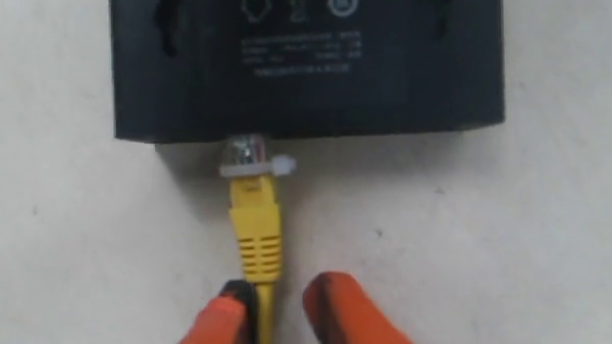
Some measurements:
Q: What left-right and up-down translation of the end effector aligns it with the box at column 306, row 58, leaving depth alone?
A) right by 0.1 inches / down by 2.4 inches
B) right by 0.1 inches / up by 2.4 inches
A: B
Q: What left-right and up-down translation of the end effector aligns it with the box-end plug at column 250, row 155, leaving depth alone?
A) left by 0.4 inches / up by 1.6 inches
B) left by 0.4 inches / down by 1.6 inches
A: A
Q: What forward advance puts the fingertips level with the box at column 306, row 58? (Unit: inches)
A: 0.3 inches
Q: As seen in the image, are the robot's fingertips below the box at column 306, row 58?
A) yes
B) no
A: A
